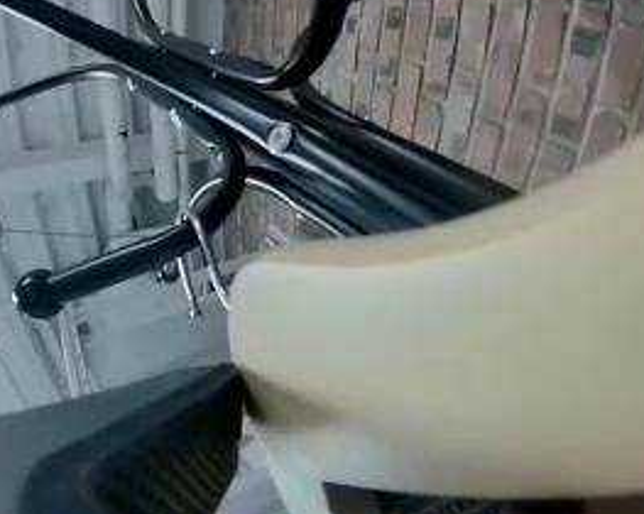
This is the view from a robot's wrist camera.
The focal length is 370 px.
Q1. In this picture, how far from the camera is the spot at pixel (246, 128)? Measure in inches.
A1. 5.8

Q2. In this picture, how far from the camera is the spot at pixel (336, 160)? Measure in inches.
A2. 5.3

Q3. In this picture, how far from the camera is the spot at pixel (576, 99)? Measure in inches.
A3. 17.5

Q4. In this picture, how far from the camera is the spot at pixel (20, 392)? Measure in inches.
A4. 70.6

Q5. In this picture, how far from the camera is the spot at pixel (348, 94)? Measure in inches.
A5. 31.1

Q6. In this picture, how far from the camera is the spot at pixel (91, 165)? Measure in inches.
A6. 50.7

